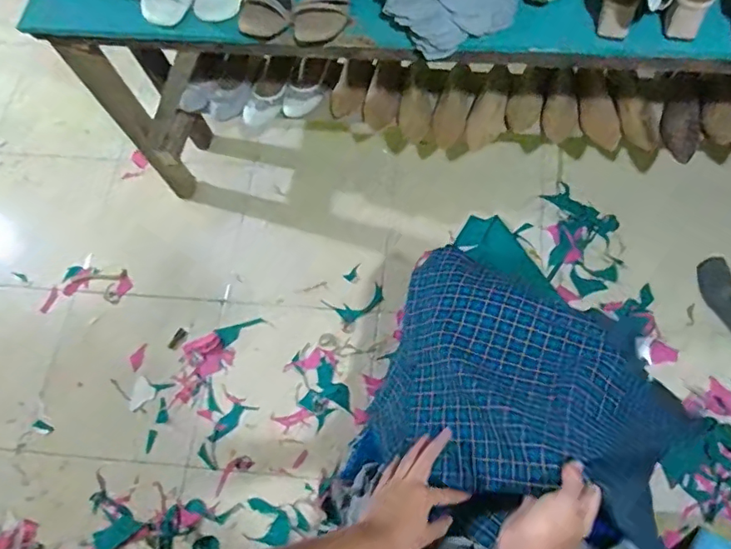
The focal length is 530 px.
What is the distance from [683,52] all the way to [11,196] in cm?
174.8

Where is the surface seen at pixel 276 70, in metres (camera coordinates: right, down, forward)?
(-0.192, -0.462, 1.237)

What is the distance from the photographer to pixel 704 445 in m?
1.083

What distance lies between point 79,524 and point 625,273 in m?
1.381

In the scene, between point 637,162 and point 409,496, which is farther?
point 637,162

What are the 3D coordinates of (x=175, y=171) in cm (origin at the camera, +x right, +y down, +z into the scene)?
(-46.9, -26.0, 140.4)

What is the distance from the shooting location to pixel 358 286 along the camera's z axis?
4.481 feet

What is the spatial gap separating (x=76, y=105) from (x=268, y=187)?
2.212 feet

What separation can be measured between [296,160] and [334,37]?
677 mm

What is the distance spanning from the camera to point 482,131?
1187 millimetres

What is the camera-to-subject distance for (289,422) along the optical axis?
126.8 centimetres

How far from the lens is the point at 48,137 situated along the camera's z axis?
1673 millimetres

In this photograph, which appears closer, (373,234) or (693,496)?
(693,496)

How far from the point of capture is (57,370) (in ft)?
4.591

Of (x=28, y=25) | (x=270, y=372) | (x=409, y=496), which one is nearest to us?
(x=409, y=496)

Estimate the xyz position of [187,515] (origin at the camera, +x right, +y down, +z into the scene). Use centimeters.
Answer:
(-37.9, 52.6, 119.9)

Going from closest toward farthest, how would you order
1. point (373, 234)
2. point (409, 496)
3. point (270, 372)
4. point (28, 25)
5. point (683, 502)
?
point (409, 496) → point (28, 25) → point (683, 502) → point (270, 372) → point (373, 234)

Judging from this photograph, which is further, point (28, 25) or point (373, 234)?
point (373, 234)

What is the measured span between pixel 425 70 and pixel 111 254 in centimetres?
95.6

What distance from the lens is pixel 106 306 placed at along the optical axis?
143.6cm

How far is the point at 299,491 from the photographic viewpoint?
3.924 feet

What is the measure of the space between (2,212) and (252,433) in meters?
1.037

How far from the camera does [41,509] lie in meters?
1.227
